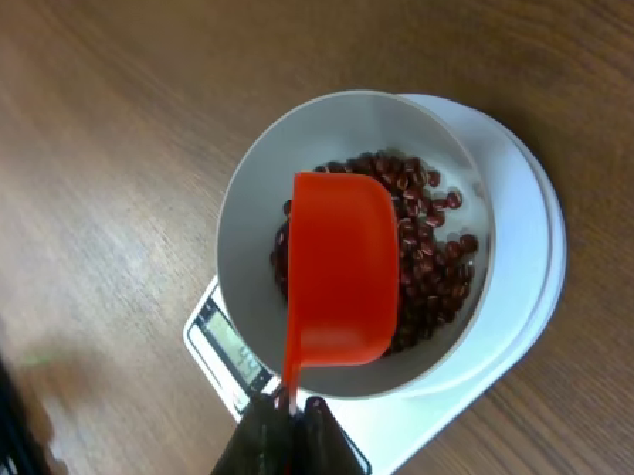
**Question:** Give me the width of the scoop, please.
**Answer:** 2.6 centimetres

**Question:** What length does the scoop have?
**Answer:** 4.7 centimetres

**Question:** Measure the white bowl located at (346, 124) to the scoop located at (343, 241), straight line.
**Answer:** 10.9 centimetres

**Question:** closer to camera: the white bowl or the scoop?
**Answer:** The scoop

